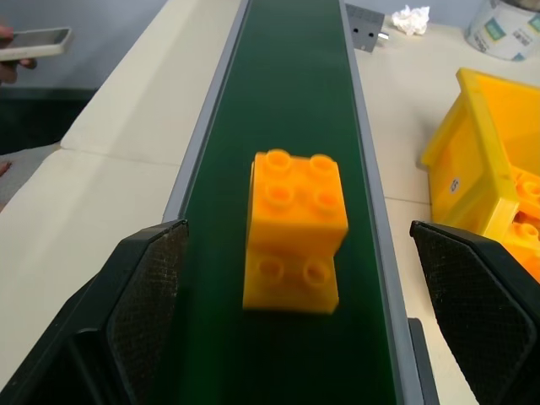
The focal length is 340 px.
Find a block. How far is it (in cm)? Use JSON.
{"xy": [295, 228], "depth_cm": 9.8}
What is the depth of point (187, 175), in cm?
14.1
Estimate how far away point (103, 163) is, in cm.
24.5
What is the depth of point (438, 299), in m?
0.087
